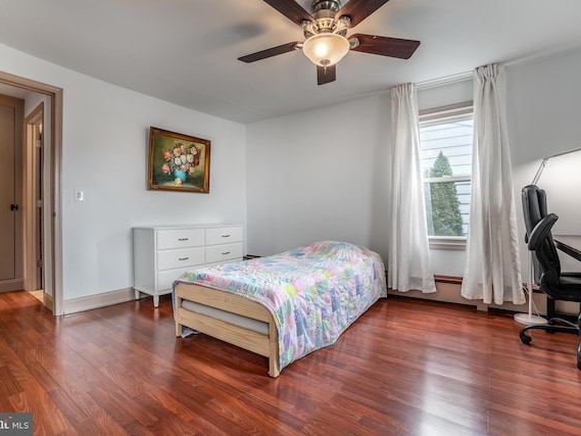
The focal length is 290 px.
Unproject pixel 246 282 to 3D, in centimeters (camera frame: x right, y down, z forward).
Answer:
(-30, 43, 192)

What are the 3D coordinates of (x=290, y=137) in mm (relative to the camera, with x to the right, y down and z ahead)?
(0, -1160, 4121)

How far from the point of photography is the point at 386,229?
11.1ft

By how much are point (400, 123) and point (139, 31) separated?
2.59 metres

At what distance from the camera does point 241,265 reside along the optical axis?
2.47 metres

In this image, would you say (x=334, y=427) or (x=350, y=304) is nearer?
(x=334, y=427)

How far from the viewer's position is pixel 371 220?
11.4ft

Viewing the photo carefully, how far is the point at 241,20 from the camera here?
2.06 metres

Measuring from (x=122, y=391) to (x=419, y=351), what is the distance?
1.88 meters

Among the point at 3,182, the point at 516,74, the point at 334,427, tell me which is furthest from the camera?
the point at 3,182

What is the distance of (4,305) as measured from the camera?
117 inches

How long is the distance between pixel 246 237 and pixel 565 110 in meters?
4.01

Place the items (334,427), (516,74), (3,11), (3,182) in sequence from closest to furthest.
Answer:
(334,427) < (3,11) < (516,74) < (3,182)

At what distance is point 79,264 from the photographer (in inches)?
112

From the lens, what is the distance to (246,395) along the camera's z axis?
1.53m

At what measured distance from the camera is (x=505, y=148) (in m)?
2.67

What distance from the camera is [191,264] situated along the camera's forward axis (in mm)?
3324

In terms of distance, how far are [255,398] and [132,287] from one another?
94.4 inches

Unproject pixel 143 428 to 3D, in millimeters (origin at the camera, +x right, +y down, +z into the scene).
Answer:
(-662, 947, 1285)

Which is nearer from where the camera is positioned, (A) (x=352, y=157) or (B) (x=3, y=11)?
(B) (x=3, y=11)

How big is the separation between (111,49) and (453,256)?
381 centimetres

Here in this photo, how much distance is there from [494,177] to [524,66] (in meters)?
1.08

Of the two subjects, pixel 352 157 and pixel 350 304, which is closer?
pixel 350 304
